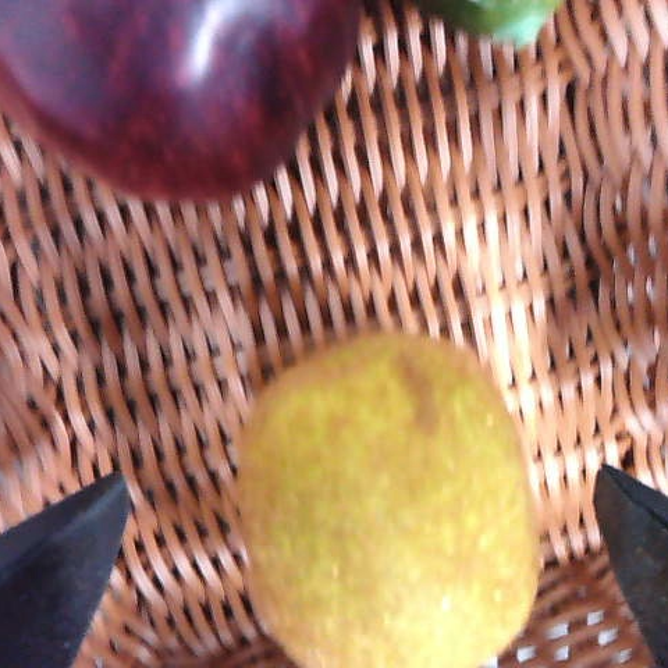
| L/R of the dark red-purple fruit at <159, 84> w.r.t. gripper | Left |
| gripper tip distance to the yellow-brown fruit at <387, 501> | 1.7 centimetres |
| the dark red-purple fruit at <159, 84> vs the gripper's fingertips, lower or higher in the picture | Higher |
